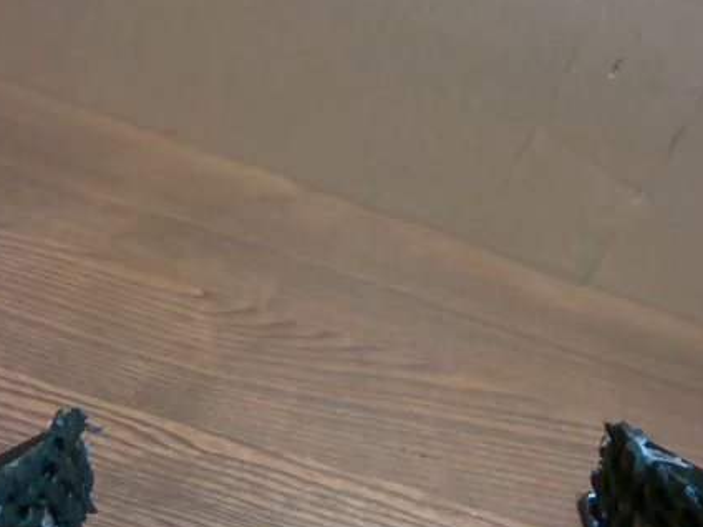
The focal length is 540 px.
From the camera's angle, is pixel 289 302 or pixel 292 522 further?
pixel 289 302

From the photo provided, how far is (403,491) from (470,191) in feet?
1.273

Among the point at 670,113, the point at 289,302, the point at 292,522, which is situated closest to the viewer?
the point at 292,522

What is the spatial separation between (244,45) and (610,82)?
1.245ft

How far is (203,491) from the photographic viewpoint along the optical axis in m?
0.265

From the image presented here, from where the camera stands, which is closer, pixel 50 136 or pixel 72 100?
pixel 50 136

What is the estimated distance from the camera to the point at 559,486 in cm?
34.8

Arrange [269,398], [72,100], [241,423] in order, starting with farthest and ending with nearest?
[72,100]
[269,398]
[241,423]

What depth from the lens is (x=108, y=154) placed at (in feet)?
1.726

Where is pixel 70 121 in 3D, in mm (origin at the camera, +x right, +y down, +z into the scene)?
(-292, -147, 558)

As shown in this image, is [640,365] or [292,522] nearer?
[292,522]

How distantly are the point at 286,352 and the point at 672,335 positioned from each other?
473 millimetres

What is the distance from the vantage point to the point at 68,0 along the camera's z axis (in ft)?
1.807

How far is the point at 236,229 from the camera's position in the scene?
48.8cm

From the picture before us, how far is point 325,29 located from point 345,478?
0.435 meters

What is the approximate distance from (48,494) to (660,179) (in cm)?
65.4

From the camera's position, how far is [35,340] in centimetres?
30.8

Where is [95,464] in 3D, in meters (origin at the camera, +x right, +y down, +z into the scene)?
(-0.124, 0.097, 0.258)

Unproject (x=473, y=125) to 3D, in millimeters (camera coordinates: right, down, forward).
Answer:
(131, -149, 579)

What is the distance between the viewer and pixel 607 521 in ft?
0.311

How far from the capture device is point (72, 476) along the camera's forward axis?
0.293ft

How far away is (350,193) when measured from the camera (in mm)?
623

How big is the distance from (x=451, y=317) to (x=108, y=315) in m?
0.282
